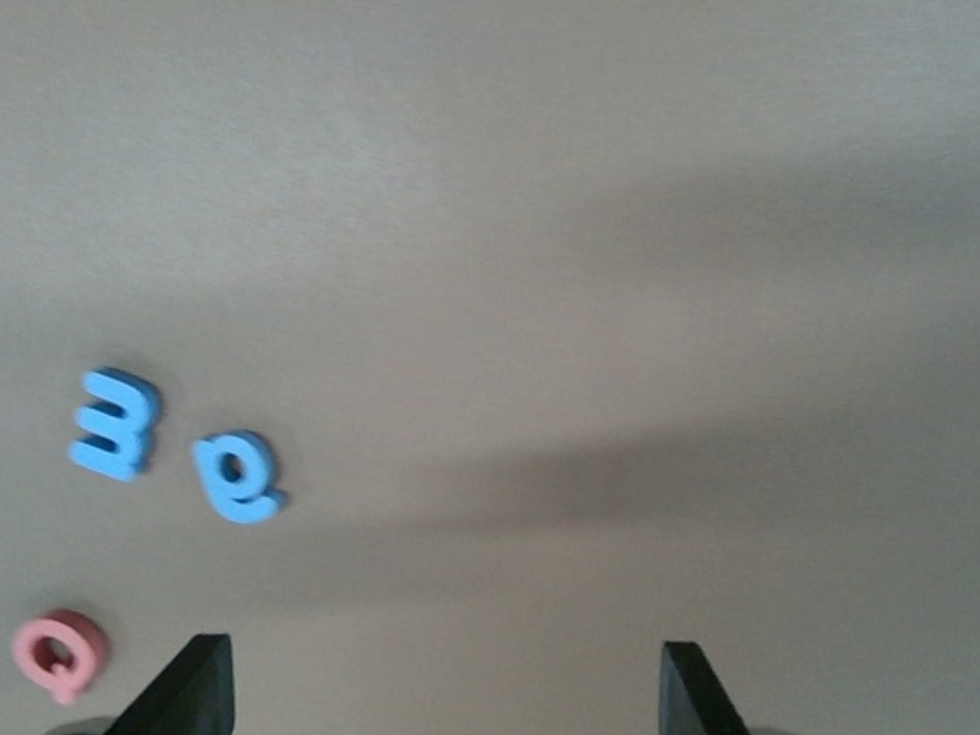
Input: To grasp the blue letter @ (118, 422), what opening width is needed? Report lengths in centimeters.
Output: approximately 2.7 cm
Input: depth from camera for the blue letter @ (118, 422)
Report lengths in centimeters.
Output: approximately 25.2 cm
